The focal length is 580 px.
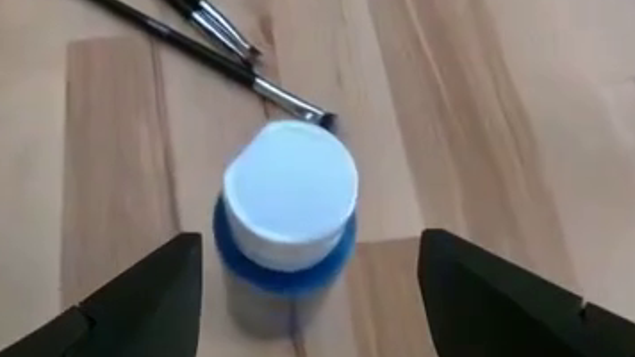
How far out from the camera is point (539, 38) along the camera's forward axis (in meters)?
0.260

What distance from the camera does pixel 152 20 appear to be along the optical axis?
24.0cm

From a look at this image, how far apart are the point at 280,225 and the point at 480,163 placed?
0.471ft

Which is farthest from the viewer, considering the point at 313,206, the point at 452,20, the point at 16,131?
the point at 452,20

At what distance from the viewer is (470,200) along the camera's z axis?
22.6cm

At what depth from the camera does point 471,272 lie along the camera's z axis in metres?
0.087

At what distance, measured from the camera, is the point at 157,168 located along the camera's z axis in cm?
21.8

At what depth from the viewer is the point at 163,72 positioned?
23.5 centimetres

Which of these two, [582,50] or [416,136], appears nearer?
[416,136]

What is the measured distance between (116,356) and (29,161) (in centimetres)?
18.0

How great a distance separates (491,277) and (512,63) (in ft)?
0.618

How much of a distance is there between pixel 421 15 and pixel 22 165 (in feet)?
0.590

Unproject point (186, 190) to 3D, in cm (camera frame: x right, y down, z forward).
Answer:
(-5.0, 0.4, 21.6)

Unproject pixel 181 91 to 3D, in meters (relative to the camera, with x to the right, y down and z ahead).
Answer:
(-0.056, -0.036, 0.232)

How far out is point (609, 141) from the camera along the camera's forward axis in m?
0.242

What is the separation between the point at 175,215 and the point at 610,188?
0.549ft

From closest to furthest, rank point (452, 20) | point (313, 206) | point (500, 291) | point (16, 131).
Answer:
point (500, 291), point (313, 206), point (16, 131), point (452, 20)

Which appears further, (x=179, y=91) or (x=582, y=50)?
(x=582, y=50)

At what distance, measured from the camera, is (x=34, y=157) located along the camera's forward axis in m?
0.215

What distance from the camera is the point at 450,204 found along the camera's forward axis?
0.736 feet

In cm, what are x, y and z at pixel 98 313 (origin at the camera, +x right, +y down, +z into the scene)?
(-2.7, 1.7, 6.9)

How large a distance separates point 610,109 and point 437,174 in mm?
82
